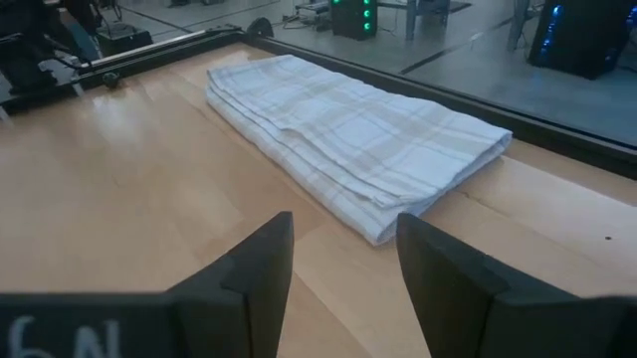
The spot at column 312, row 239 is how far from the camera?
The spot at column 312, row 239 sits about 239 millimeters away.
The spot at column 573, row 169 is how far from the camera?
The spot at column 573, row 169 sits about 262 millimeters away.
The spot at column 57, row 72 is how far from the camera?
The spot at column 57, row 72 sits about 552 millimeters away.
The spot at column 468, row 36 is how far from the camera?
The spot at column 468, row 36 sits about 3271 millimeters away.
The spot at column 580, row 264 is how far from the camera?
The spot at column 580, row 264 sits about 198 millimeters away.
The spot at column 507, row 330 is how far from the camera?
The spot at column 507, row 330 sits about 54 millimeters away.
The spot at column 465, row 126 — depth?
Estimated at 286 millimeters.
